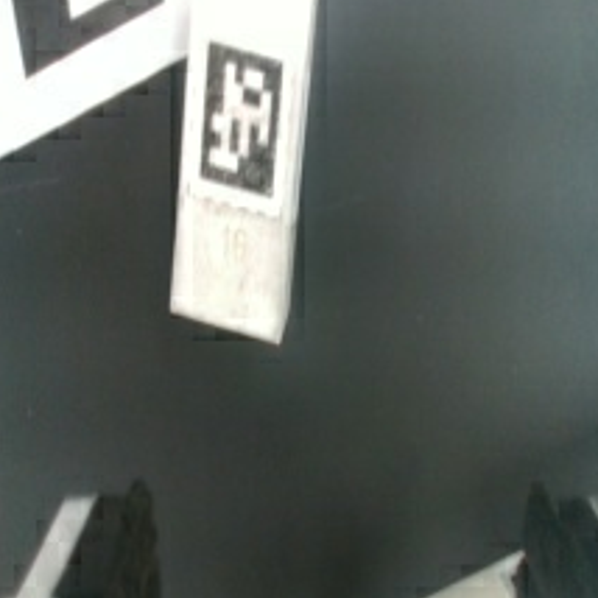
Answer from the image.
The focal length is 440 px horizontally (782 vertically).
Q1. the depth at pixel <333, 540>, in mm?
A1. 153 mm

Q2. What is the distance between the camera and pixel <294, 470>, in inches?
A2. 6.0 in

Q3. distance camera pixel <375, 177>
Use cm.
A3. 14.2 cm

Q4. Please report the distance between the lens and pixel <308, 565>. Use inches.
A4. 6.1 in

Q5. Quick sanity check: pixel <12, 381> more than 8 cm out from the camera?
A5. Yes

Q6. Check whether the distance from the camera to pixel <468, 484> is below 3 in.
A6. No

